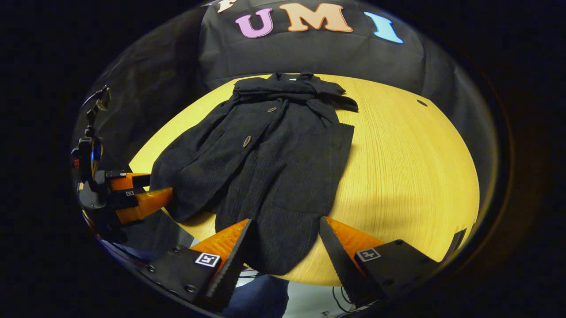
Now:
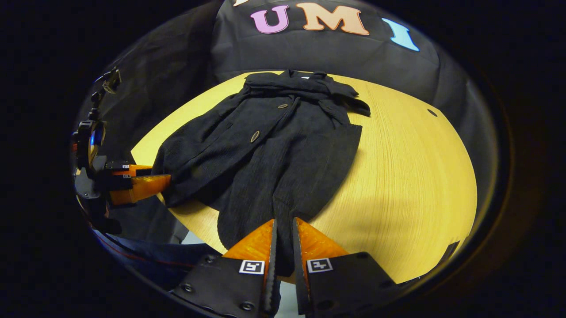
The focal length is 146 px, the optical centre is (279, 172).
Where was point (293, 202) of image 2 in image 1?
[290, 203]
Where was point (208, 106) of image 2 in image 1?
[200, 116]
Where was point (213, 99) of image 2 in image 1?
[205, 107]
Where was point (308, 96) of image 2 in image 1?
[296, 98]
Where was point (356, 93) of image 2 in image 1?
[343, 91]
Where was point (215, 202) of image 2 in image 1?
[214, 208]
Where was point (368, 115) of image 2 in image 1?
[355, 110]
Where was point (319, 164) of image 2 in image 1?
[310, 163]
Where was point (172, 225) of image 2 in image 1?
[177, 234]
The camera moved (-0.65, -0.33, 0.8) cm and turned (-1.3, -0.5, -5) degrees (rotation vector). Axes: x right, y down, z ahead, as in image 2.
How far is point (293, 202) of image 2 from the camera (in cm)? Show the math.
In image 1: (290, 203)
Lens distortion: small
Without the rotation = (290, 203) rotated by (1.3, 0.5, 5) degrees = (289, 200)
Disparity in x = 289 - 293 = -4 px, too small to triangulate
Depth ≈ 14.1 cm
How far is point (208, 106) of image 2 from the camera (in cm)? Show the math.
In image 1: (200, 116)
Lens distortion: too large to triangulate
Depth ≈ 31.6 cm
